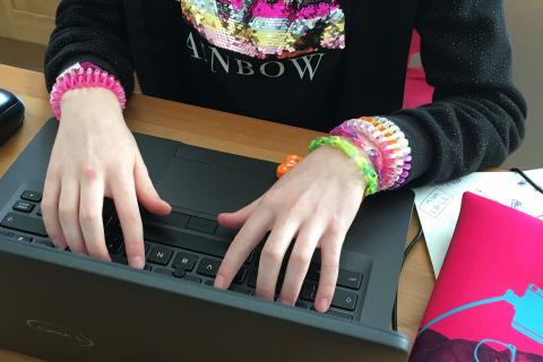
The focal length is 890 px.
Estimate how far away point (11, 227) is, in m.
0.71
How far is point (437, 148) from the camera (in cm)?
75.7
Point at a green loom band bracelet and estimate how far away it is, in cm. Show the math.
Location: (352, 155)
Opposite edges: (317, 137), (378, 182)
Apparent size = sqrt((378 - 317)^2 + (182 - 137)^2) = 76 px
Actual size ≈ 6.2 cm
Depth = focal length * actual size / apparent size = 890 * 6.2 / 76 = 72.6 cm
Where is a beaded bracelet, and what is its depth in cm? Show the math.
Location: (84, 83)
Opposite edges: (52, 89), (119, 82)
Apparent size = sqrt((119 - 52)^2 + (89 - 82)^2) = 67 px
Actual size ≈ 6.1 cm
Depth = focal length * actual size / apparent size = 890 * 6.1 / 67 = 81.0 cm
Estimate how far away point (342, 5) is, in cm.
83.6
